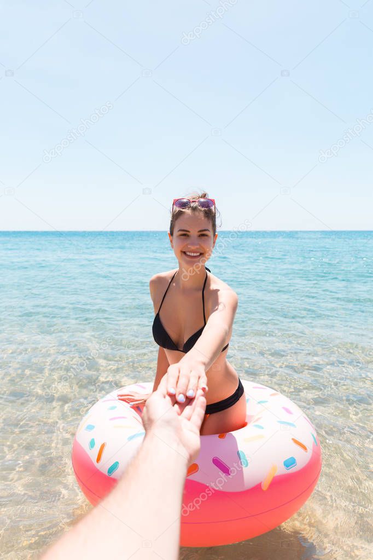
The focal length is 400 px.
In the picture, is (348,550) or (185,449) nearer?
(185,449)

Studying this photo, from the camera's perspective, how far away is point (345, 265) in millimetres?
20719

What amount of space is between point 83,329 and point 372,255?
2490 centimetres

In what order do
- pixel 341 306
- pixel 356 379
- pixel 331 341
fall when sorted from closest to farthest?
pixel 356 379, pixel 331 341, pixel 341 306

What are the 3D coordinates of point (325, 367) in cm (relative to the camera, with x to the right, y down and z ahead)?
(202, 128, 586)

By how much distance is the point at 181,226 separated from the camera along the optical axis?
2.96 m

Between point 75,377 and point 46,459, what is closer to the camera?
point 46,459

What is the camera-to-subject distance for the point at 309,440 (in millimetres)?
2795

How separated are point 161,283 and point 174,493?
7.54 ft

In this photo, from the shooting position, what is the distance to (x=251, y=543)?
2.89 m

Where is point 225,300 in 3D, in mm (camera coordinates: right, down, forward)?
(276, 147, 2838)

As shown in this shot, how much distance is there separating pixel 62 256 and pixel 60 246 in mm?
12985

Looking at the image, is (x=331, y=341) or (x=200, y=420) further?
(x=331, y=341)

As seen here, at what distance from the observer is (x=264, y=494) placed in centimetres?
242

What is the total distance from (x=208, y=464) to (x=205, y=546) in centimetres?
63

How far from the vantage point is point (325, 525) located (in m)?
3.06

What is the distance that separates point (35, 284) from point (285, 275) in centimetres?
985

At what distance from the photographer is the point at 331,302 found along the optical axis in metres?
10.6

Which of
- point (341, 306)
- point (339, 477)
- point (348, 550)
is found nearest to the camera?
point (348, 550)

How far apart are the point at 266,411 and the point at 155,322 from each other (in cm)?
110

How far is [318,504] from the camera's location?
129 inches

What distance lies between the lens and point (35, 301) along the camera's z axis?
36.1 ft

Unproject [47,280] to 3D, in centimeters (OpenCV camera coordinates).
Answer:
(-533, 2, 1545)
